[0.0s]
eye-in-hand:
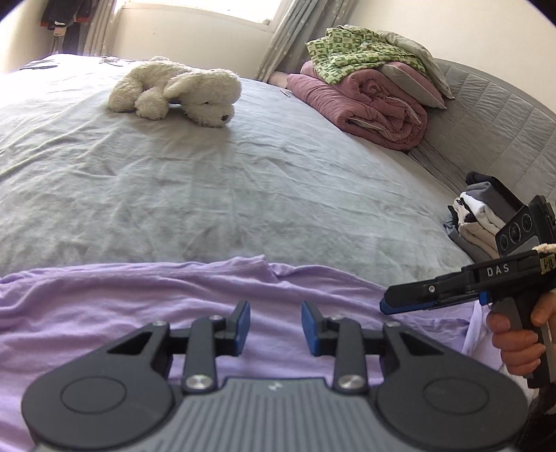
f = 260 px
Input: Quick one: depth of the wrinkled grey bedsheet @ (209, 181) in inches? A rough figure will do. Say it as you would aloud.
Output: Twelve inches
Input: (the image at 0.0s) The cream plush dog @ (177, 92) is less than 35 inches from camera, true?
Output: Yes
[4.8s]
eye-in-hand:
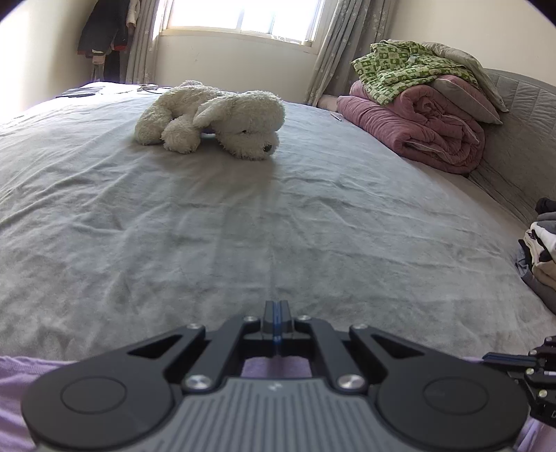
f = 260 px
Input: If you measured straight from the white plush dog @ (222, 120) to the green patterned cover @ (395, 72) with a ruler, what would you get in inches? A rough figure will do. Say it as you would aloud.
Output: Thirty-three inches
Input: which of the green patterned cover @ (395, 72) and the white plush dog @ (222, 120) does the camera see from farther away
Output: The green patterned cover
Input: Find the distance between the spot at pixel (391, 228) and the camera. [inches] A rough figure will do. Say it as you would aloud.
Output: Thirteen inches
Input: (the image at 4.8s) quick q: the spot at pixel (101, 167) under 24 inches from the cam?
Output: Yes
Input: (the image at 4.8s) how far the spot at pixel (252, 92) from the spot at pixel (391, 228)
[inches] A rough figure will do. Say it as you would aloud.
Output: Twelve inches
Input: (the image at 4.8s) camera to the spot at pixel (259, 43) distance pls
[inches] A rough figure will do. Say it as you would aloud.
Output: Seventy inches
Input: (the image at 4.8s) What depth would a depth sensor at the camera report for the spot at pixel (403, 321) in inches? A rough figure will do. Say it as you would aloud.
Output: Eight inches
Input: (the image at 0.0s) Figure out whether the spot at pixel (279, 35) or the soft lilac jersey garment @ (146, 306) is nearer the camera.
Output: The soft lilac jersey garment @ (146, 306)
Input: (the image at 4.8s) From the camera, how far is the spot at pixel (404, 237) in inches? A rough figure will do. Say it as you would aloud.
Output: Thirteen inches
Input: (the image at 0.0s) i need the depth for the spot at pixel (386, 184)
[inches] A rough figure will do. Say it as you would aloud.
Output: Twenty-three inches
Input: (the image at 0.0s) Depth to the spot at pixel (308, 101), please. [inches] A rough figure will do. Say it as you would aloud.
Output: Forty-three inches
